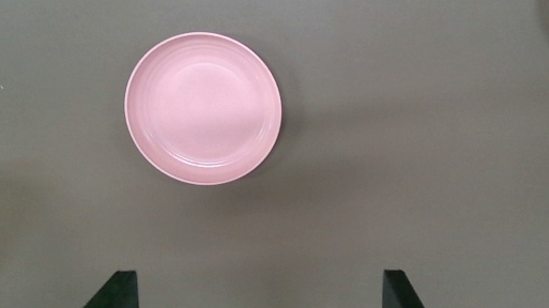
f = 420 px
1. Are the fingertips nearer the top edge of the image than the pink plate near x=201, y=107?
No
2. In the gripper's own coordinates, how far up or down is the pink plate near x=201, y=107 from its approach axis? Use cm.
Up: 4.8 cm
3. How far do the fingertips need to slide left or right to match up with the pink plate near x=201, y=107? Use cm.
Left: 10.3 cm
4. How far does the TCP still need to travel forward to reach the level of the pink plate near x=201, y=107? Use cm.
38.4 cm
